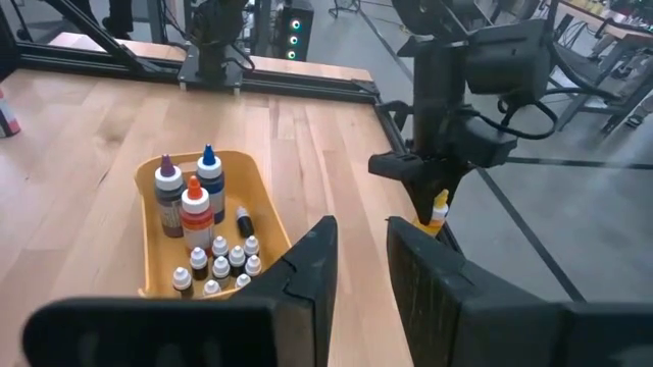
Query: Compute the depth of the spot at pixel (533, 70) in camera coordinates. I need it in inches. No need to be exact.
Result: Approx. 12 in
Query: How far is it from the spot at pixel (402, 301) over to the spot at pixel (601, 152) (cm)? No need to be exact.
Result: Approx. 349 cm
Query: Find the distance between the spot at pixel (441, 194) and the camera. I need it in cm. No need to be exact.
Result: Approx. 41 cm
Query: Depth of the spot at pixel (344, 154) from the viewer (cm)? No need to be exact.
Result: Approx. 62 cm
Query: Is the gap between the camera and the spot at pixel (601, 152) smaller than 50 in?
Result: No
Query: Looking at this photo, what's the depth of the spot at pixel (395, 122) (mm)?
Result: Approx. 747 mm
